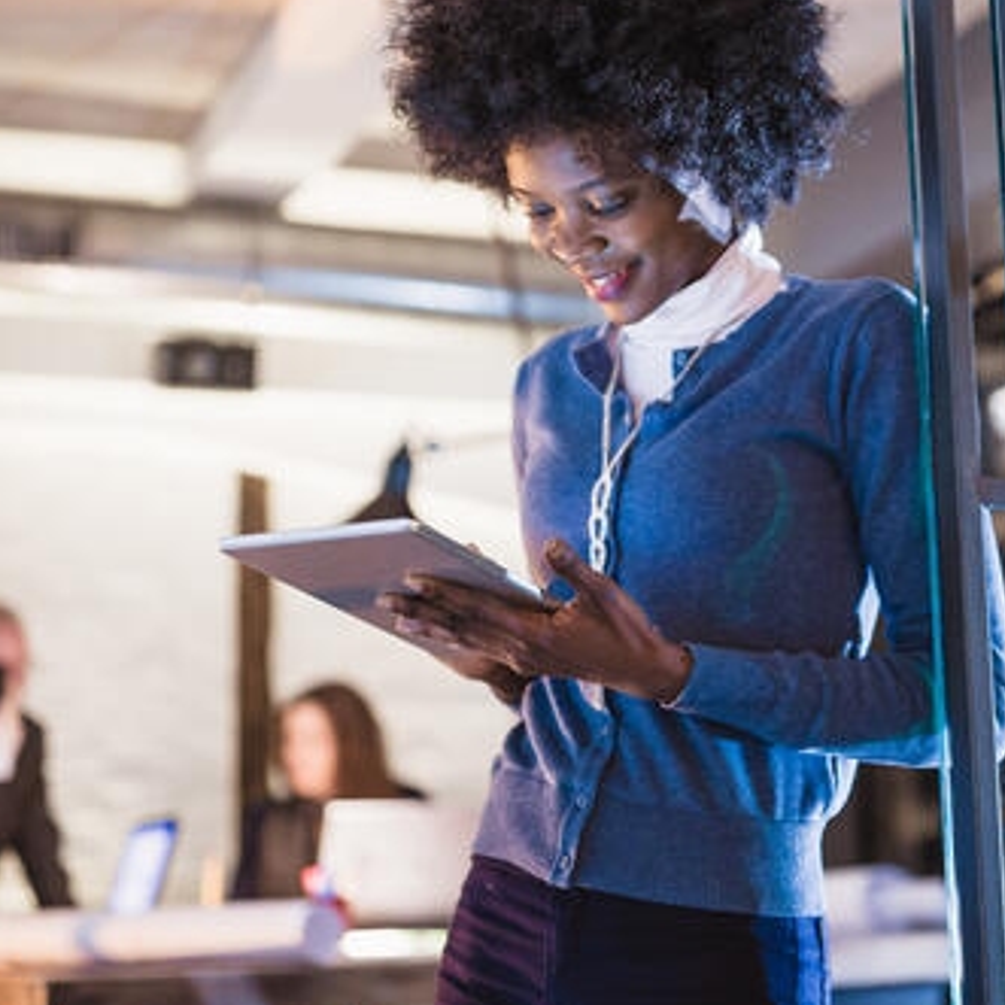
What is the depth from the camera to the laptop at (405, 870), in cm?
289.6
